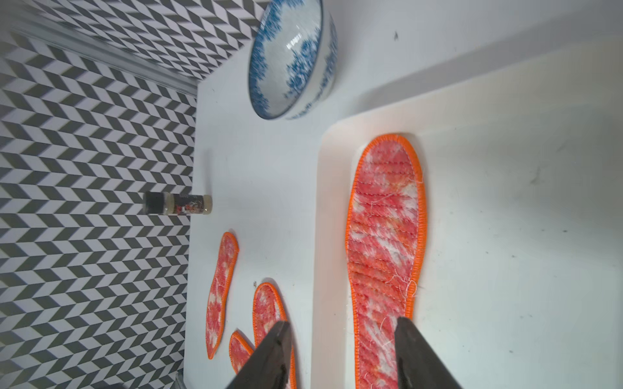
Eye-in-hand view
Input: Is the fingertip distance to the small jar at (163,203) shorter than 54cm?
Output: yes
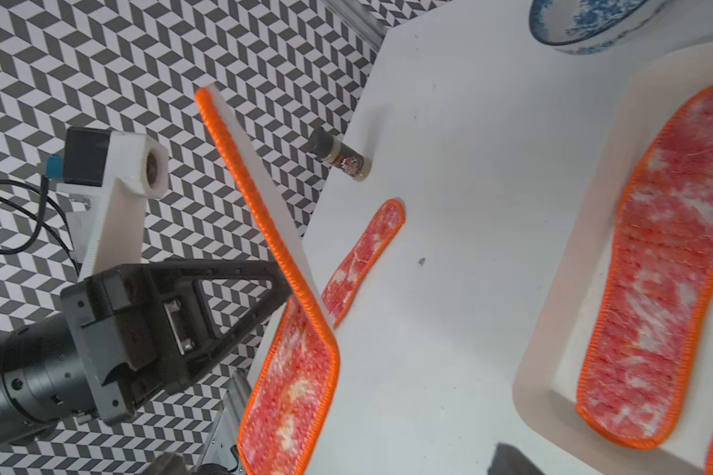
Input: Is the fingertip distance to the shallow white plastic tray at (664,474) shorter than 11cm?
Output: no
